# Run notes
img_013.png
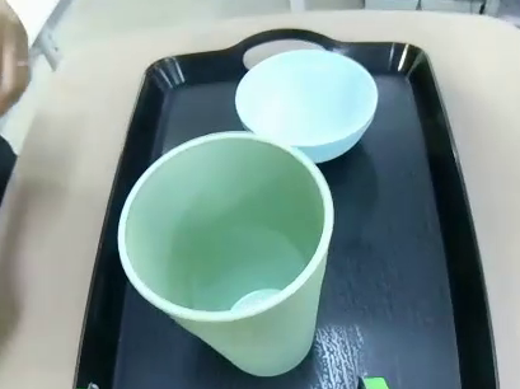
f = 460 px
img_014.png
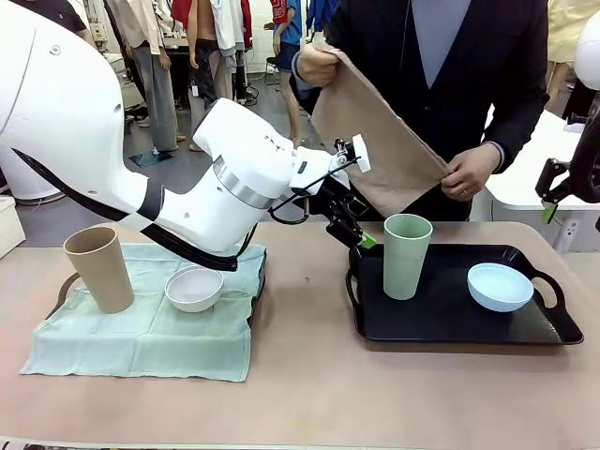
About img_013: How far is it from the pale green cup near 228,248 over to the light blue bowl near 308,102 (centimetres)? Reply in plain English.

approx 17.5 cm

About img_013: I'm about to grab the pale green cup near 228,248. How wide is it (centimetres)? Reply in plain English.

Something like 8.5 cm.

